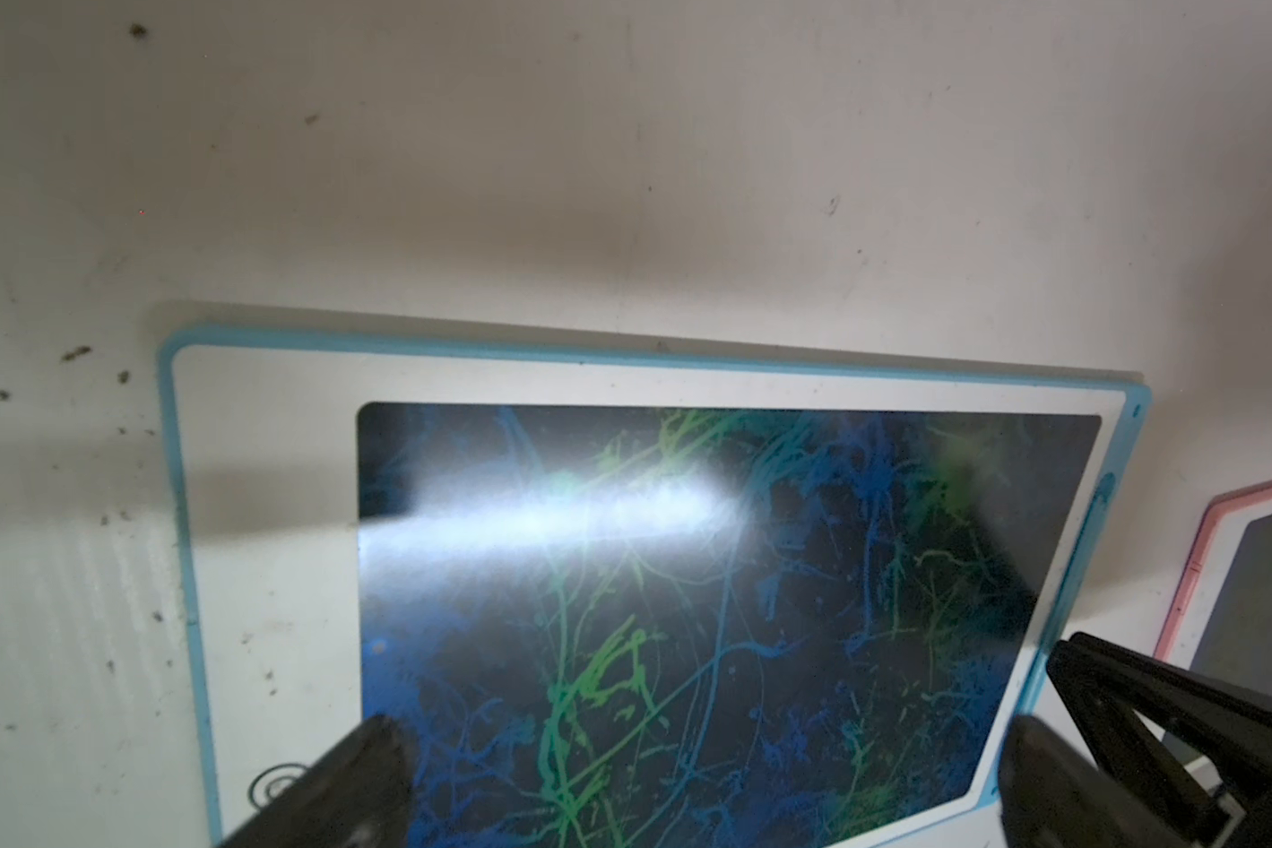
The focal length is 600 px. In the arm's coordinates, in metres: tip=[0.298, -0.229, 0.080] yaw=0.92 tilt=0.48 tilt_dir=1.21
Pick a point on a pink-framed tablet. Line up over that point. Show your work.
Pink-framed tablet: at (1266, 627)
Going straight down, the gripper lands at: (588, 542)
Gap right in the image ~ 0.398 m
Gap up in the image ~ -0.155 m
Image right, in the arm's axes = (cos(yaw), sin(yaw)) = (cos(0.92), sin(0.92)) = (0.606, 0.796)
Image up, in the arm's axes = (-sin(yaw), cos(yaw)) = (-0.796, 0.606)
Move = gap right * image right + gap up * image up = 0.398 * (0.606, 0.796) + (-0.155) * (-0.796, 0.606) = (0.365, 0.223) m
Goal = tip + move = (0.298, -0.229) + (0.365, 0.223) = (0.663, -0.006) m
Distance to move = sqrt(0.365**2 + 0.223**2) = 0.428 m
Lined up before moving (within 0.02 m)? 0.428 >= 0.02, so no
